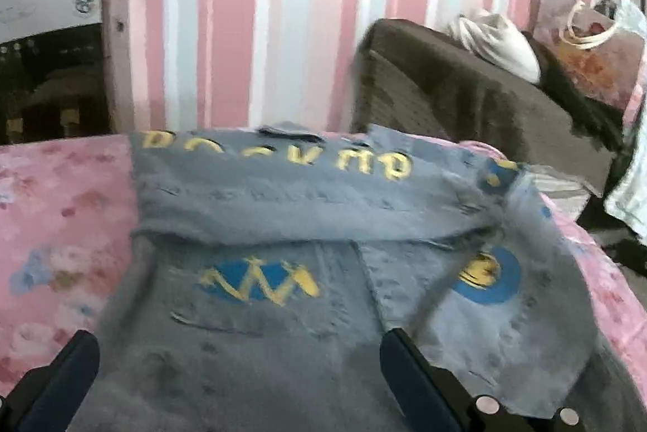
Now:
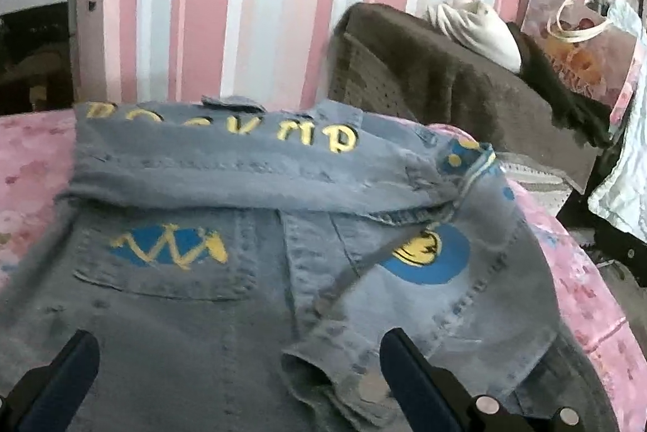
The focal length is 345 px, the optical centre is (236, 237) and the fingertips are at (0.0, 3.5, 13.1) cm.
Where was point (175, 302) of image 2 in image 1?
[278, 339]
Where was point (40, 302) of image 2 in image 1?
[138, 348]
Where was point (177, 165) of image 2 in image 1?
[249, 198]
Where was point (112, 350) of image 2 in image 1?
[228, 393]
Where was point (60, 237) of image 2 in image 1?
[146, 276]
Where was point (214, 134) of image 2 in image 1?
[279, 164]
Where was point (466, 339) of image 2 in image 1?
[528, 351]
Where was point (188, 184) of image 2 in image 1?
[264, 218]
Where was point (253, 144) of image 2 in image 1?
[318, 174]
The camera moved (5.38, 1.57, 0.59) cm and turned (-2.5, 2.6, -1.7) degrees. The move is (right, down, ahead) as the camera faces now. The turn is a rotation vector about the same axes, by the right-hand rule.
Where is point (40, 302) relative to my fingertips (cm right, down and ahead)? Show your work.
In image 1: (138, 348)
Lens distortion: too large to triangulate
Estimated depth ≈ 18.9 cm
Right of the camera ≈ -12.3 cm
Down from the camera ≈ 4.1 cm
From the fingertips = (right, down, depth) - fingertips = (-12.3, 4.1, 18.9) - (0.0, 3.5, 13.1) = (-12.3, 0.6, 5.8) cm
Between the fingers? no
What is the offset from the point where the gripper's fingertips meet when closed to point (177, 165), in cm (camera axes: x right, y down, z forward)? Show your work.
In image 1: (249, 198)
Lens distortion: small
With the camera's turn undone = (249, 198) rotated by (2.5, -2.6, 1.7) degrees = (235, 183)
Shift in x = 235 - 177 = 58 px
Pixels from centre = 235 - 236 = -1 px
Depth = (focal length × move right - pixels from centre × move ahead) / shift = (345 × 5.38 - (-1) × 0.59) / 58 = (1856.1 - (-0.59)) / 58 = 1856.69 / 58 = 32.0 cm
Right of the camera = (x - centre x) × depth / focal length = (177 - 236) × 32.0 / 345 = -5.5 cm
Down from the camera = (y - centre y) × depth / focal length = (165 - 237) × 32.0 / 345 = -6.7 cm
From the fingertips = (right, down, depth) - fingertips = (-5.5, -6.7, 32.0) - (0.0, 3.5, 13.1) = (-5.5, -10.2, 18.9) cm
Between the fingers? no
